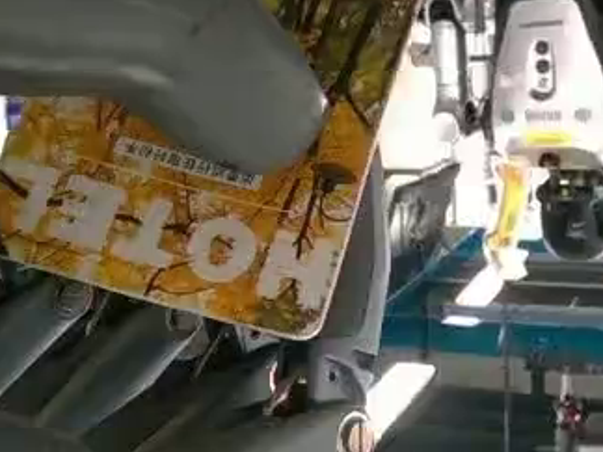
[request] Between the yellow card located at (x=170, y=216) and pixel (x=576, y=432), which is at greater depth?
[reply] The farther one is pixel (x=576, y=432).
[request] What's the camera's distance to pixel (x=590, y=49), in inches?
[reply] About 70.8 inches from the camera.
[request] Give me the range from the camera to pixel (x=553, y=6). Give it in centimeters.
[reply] The camera is 181.3 centimeters from pixel (x=553, y=6).
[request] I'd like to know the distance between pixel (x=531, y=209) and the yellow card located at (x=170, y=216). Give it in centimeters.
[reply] approx 211.2 centimeters
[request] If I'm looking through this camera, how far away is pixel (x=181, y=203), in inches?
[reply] I'd estimate 4.7 inches.
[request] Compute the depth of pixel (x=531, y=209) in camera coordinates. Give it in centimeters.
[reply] Maybe 213.5 centimeters.
